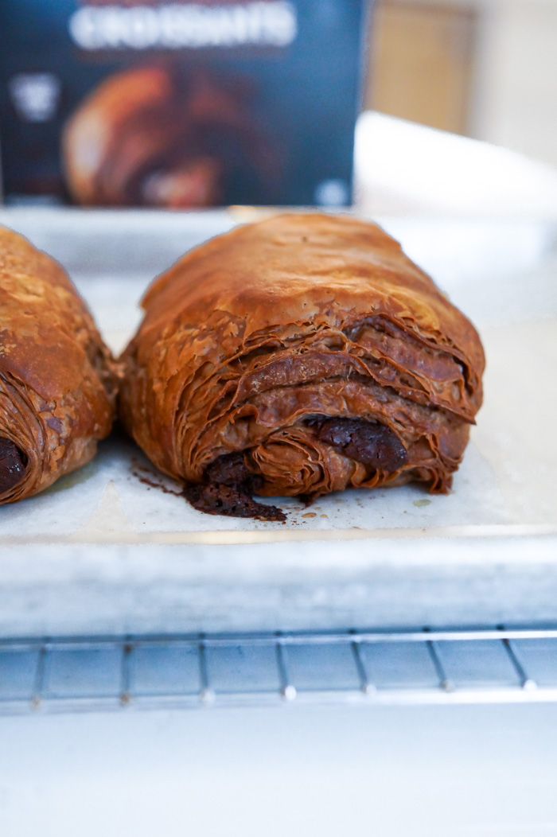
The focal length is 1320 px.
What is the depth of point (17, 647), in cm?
28.9
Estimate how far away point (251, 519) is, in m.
0.314
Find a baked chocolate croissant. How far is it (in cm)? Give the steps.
Pixel: (300, 367)
Edge pixels: (126, 371), (483, 361)
Span in pixels = √((483 − 126)² + (371 − 361)²) = 357 px
Physical span ≈ 8.5 cm
Depth = focal length × physical span / span in pixels = 1320 × 8.5 / 357 = 31.4 cm
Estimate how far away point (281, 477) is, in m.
0.315
